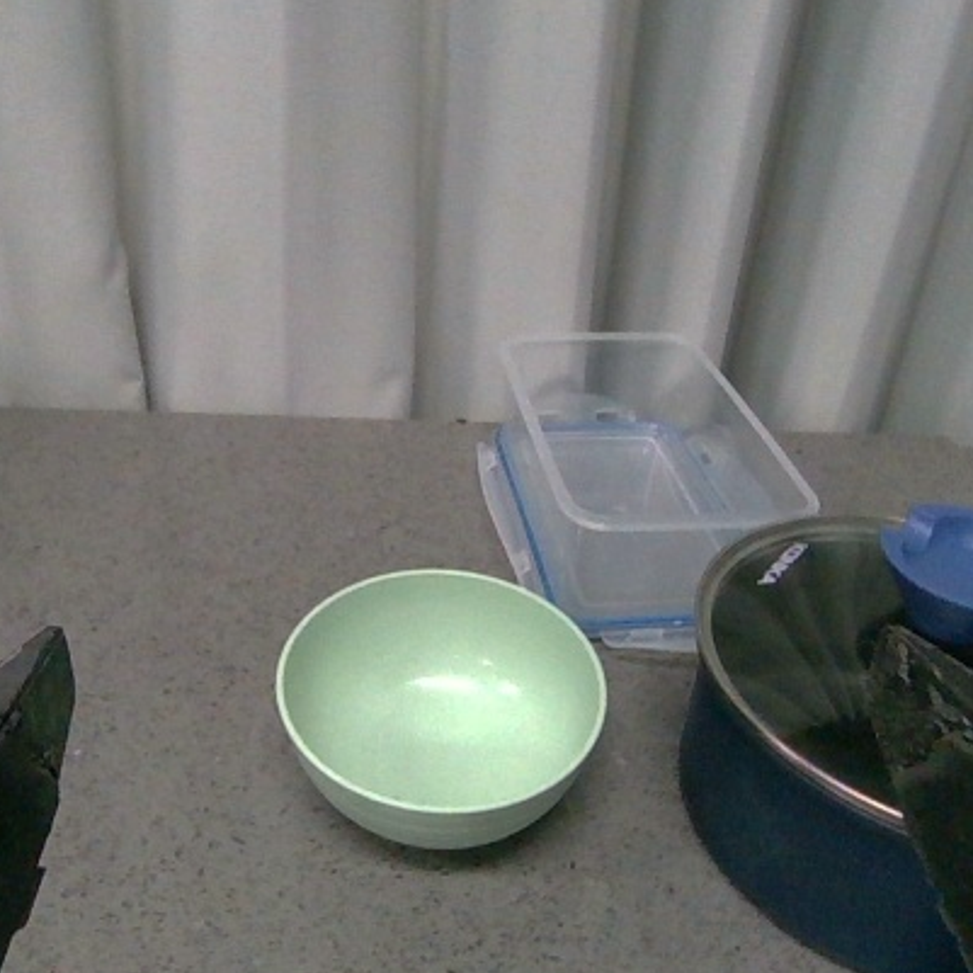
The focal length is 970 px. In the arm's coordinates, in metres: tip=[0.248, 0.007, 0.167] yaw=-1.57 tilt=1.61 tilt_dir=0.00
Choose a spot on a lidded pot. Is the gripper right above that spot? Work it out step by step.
Lidded pot: pixel (784, 811)
Spot straight below the gripper: below the picture
Gap right in the picture ≈ 0.134 m
Gap up in the picture ≈ 0.160 m
Picture right, in the arm's axes = (cos(yaw), sin(yaw)) = (cos(-1.57), sin(-1.57)) = (0.001, -1.000)
Picture up, in the arm's axes = (-sin(yaw), cos(yaw)) = (1.000, 0.001)
Move = gap right * picture right + gap up * picture up = 0.134 * (0.001, -1.000) + 0.160 * (1.000, 0.001) = (0.160, -0.134) m
Target = tip + move = (0.248, 0.007) + (0.160, -0.134) = (0.408, -0.127) m
Length of the move = sqrt(0.160^2 + (-0.134)^2) = 0.209 m
Lined up (within 0.02 m)? 0.209 >= 0.02, so no
